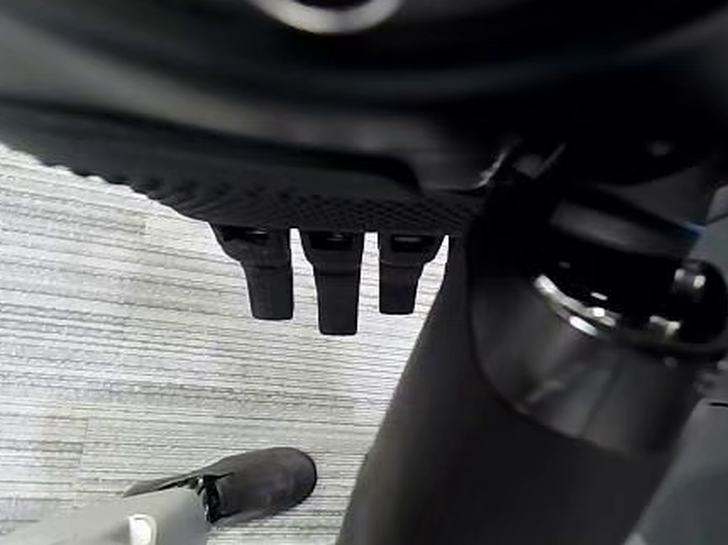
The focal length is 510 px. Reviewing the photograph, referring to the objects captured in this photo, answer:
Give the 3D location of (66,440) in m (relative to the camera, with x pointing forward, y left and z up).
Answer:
(0.558, 0.314, -0.180)

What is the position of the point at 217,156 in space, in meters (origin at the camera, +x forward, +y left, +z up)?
(0.066, 0.018, 0.014)

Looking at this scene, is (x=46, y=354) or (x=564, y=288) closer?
(x=564, y=288)

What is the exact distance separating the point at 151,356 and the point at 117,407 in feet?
0.209

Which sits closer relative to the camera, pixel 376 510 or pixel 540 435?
pixel 540 435

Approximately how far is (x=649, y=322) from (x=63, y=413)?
0.633 m

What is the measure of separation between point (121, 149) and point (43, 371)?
0.605 m

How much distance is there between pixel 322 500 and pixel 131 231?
38.5cm

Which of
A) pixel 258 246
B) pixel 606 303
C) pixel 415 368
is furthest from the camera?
pixel 258 246

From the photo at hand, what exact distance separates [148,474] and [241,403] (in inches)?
4.73

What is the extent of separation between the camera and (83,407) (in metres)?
0.569

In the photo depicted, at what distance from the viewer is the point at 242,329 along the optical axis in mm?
621

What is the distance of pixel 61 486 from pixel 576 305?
0.633m

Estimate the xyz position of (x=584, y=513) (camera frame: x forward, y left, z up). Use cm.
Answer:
(6.6, -3.0, -3.3)

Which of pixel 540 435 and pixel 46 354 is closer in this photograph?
pixel 540 435

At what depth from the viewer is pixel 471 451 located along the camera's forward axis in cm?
7.0

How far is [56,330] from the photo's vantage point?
0.584 meters

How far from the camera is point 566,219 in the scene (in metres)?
0.063

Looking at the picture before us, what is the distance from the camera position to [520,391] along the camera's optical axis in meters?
0.063

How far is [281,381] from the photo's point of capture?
24.20 inches

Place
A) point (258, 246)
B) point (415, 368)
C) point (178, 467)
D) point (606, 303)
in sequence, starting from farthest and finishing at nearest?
1. point (178, 467)
2. point (258, 246)
3. point (415, 368)
4. point (606, 303)

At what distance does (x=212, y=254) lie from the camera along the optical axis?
2.090ft

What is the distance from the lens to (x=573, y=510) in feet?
0.216
